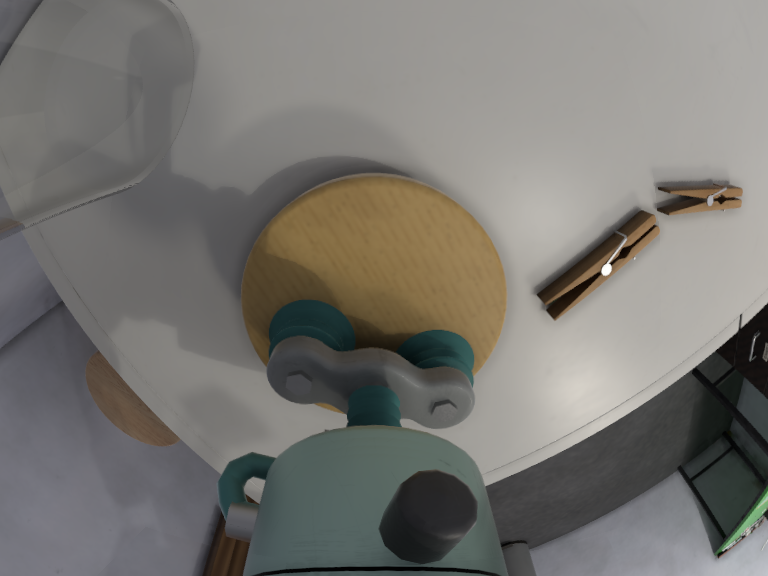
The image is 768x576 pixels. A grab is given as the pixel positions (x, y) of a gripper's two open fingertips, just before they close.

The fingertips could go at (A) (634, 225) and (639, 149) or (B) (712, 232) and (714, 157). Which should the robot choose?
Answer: B

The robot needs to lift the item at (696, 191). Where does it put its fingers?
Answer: [[698, 227], [702, 165]]

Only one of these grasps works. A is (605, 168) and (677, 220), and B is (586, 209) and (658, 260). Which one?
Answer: B

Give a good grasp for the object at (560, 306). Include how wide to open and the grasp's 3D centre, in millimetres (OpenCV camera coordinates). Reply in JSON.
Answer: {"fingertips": [[585, 232], [610, 287]], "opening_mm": 35, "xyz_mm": [103, -13, 147]}

